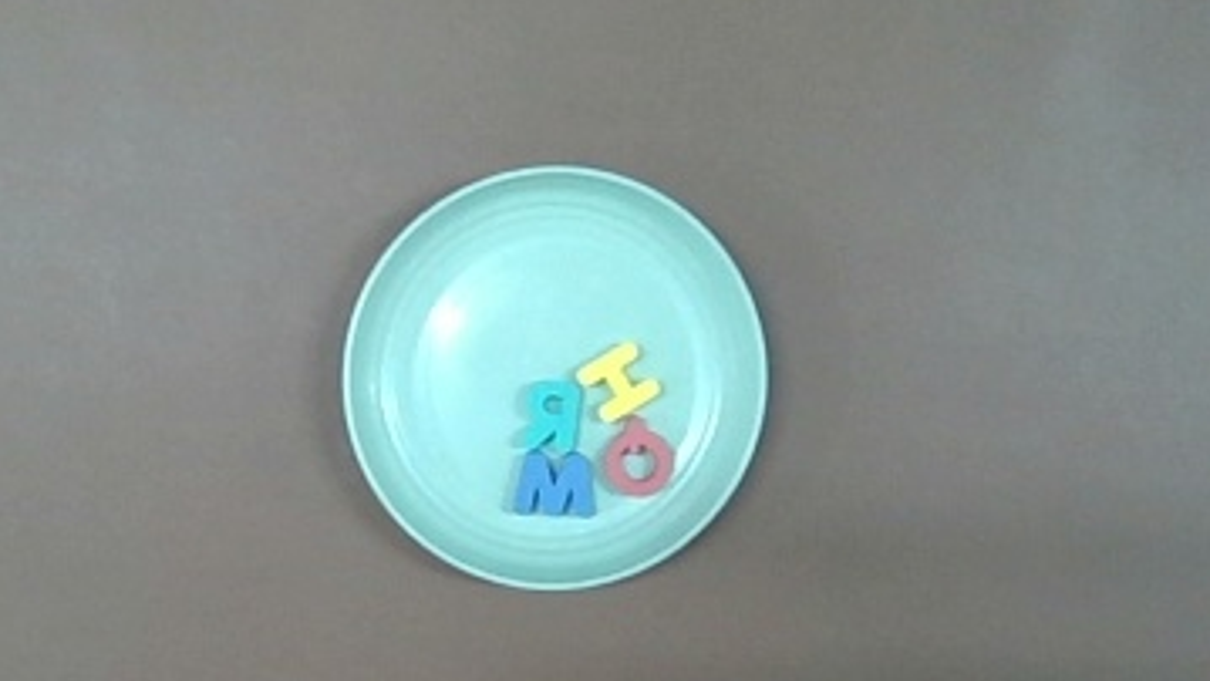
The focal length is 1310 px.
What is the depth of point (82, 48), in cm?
63.4
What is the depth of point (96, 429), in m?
0.652
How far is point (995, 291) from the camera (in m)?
0.633
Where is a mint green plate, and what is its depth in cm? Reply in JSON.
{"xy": [527, 274], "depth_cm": 63.4}
